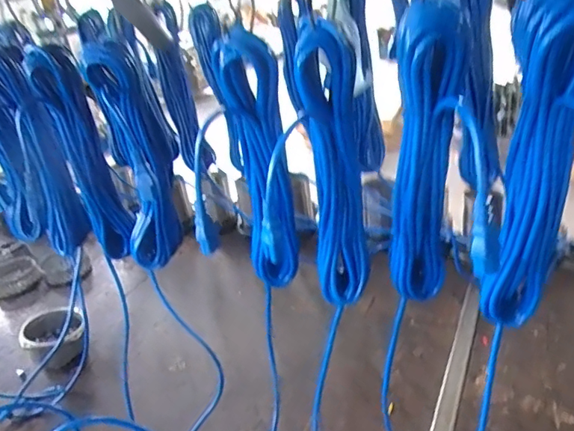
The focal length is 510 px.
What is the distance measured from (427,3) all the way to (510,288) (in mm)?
304

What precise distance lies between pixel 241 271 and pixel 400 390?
52.7 cm

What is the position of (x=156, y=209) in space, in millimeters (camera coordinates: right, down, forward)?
(-194, -9, 754)

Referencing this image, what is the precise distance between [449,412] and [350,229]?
0.46 metres

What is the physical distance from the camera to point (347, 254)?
2.081 ft

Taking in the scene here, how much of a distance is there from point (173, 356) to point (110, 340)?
6.78 inches

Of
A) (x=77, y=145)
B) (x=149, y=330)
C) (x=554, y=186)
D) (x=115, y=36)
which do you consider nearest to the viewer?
(x=554, y=186)

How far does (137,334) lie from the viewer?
1.21 m

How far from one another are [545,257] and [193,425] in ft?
2.26

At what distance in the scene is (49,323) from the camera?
46.56 inches

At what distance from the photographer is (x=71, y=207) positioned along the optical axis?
2.864ft

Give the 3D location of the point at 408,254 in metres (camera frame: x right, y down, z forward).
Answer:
(0.141, 0.045, 0.589)

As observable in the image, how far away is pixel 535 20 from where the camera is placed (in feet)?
1.34

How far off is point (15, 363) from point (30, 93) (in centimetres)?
72.7

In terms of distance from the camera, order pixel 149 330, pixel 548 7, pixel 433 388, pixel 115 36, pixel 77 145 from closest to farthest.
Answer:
pixel 548 7 < pixel 115 36 < pixel 77 145 < pixel 433 388 < pixel 149 330

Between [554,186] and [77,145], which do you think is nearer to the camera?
[554,186]

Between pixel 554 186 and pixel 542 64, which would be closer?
pixel 542 64

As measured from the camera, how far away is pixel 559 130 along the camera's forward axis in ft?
1.49

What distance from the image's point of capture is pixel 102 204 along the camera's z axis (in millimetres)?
819

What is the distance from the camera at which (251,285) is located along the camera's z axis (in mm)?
1288

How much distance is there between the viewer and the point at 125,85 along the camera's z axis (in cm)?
67.8

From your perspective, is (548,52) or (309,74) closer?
(548,52)

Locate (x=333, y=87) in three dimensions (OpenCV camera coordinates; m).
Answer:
(0.049, -0.133, 0.528)
